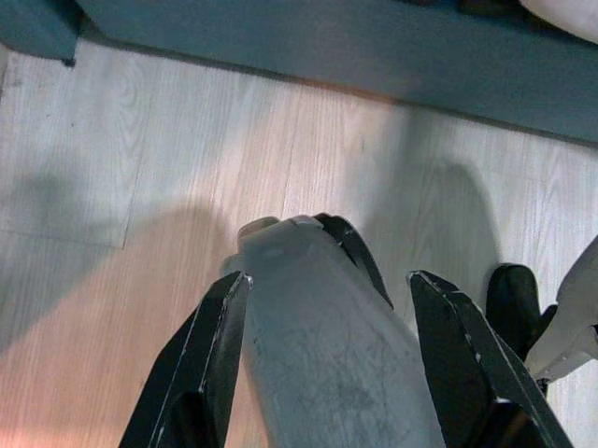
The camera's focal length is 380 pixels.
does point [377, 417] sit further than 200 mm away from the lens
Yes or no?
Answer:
No
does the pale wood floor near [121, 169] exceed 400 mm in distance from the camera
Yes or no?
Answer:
Yes
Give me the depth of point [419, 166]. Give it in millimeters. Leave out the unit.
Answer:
560
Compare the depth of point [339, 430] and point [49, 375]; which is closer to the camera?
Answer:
point [339, 430]
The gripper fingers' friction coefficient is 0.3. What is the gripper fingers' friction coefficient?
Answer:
The gripper fingers' friction coefficient is 0.3.
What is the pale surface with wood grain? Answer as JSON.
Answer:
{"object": "floor"}
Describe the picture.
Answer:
Two black gripper fingers reach in from below on either side of a scuffed grey object, above a pale wood-look floor with a dark blue-grey structure along the top.
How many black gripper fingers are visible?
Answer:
There are two black gripper fingers.
